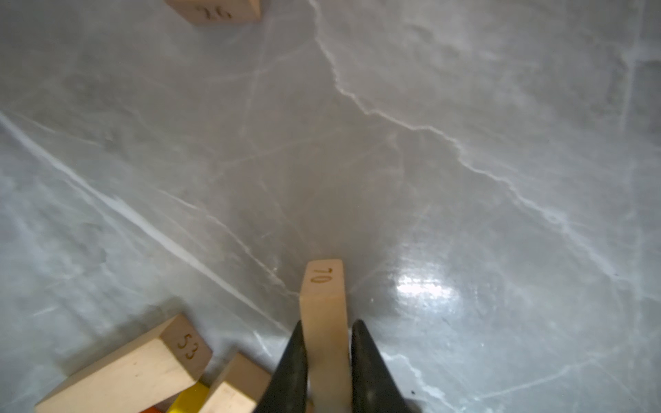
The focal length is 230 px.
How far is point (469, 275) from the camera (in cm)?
9.5
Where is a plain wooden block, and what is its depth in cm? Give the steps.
Pixel: (322, 288)
Endpoints: (303, 337), (347, 333)
Size in the image = sqrt((347 - 303)^2 + (337 - 333)^2) = 44 px
Real size: about 1.5 cm
Distance from the camera = focal length * real size / size in the image = 230 * 1.5 / 44 = 7.8 cm
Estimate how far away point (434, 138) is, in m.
0.084
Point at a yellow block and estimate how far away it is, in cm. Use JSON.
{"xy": [193, 394], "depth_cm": 10.7}
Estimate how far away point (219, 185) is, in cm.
9.1
